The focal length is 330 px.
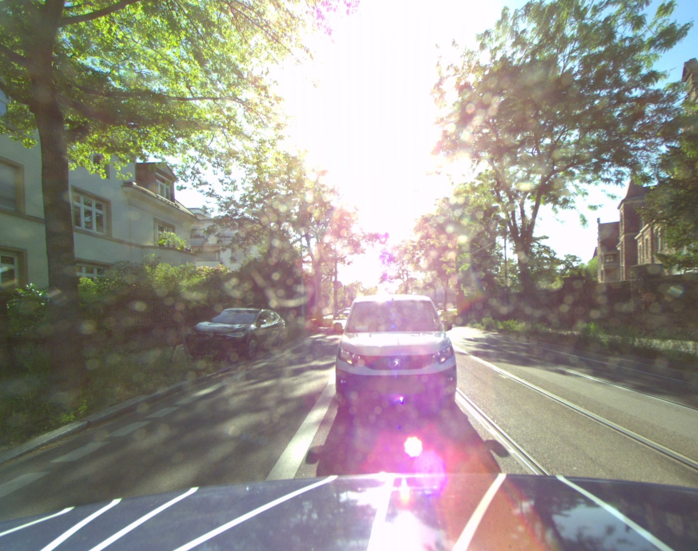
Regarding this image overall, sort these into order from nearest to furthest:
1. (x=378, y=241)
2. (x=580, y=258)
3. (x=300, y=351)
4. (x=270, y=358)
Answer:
(x=270, y=358) → (x=300, y=351) → (x=378, y=241) → (x=580, y=258)

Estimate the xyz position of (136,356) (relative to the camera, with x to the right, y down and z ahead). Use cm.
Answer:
(-705, 281, 1196)

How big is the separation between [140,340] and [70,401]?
7137 millimetres

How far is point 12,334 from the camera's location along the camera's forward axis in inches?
327

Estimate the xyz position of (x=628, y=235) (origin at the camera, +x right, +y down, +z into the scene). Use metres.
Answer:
(47.03, -6.83, 50.31)

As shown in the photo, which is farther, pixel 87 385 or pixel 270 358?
pixel 270 358

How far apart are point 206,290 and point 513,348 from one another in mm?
19297

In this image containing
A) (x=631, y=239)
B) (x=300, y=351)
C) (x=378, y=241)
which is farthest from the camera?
(x=631, y=239)

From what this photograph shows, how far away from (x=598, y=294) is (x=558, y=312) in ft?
11.6

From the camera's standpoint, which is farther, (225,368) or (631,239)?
(631,239)

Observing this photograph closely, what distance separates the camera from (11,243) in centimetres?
1394

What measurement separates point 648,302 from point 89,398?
16400 millimetres

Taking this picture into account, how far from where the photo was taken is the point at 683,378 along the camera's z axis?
6042 mm

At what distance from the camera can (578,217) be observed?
1638cm

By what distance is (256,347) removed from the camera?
11.1m

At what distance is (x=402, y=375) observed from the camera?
4.06 meters

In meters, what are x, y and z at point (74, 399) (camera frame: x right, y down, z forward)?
(-4.34, 2.03, 5.73)

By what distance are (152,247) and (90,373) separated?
54.2 ft

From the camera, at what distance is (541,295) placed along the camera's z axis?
19.2m

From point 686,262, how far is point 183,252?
27743mm

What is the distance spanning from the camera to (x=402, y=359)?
166 inches

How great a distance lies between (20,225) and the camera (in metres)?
14.3
